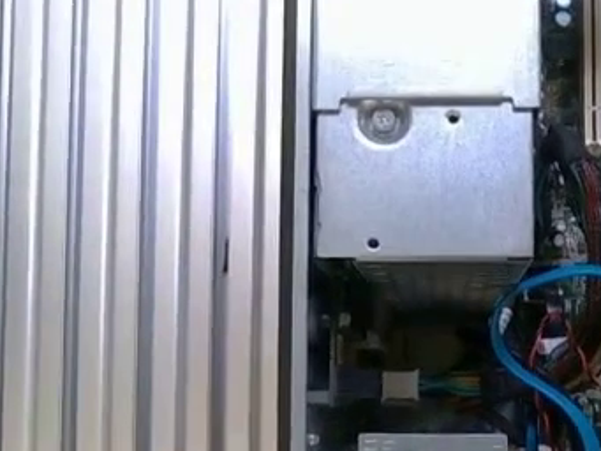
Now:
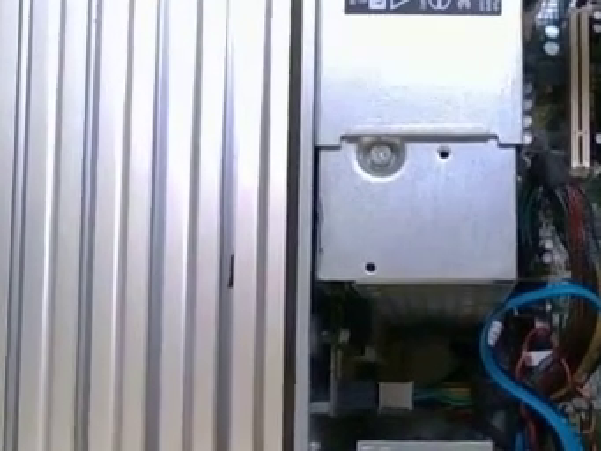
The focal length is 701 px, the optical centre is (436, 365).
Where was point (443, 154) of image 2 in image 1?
[452, 119]
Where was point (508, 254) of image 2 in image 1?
[523, 229]
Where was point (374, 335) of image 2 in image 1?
[377, 320]
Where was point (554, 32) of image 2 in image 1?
[565, 2]
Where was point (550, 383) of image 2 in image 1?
[565, 371]
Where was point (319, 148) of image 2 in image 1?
[317, 113]
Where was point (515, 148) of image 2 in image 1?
[531, 113]
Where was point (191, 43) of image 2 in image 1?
[182, 16]
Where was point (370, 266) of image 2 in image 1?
[373, 242]
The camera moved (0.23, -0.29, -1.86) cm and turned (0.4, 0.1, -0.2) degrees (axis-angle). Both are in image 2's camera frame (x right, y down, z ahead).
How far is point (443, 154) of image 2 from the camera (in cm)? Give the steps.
In image 1: (452, 119)
Lens distortion: small
Corrected for the turn = (452, 119) rotated by (-0.4, -0.1, 0.2) degrees = (452, 125)
Parallax in y = 125 - 154 = -29 px
Pixels from centre = 125 - 365 = -240 px
Depth = (focal length · move down - pixels from centre · move ahead) / parallax = (701 · (-0.29) - (-240) · (-1.86)) / (-29) = (-203.29 - 446.4) / (-29) = -649.69 / (-29) = 22.4 cm
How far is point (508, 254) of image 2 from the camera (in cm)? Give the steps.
In image 1: (523, 229)
Lens distortion: small
Corrected for the turn = (523, 229) rotated by (-0.4, -0.1, 0.2) degrees = (522, 234)
Parallax in y = 234 - 254 = -20 px
Pixels from centre = 234 - 365 = -131 px
Depth = (focal length · move down - pixels from centre · move ahead) / parallax = (701 · (-0.29) - (-131) · (-1.86)) / (-20) = (-203.29 - 243.66) / (-20) = -446.95 / (-20) = 22.3 cm
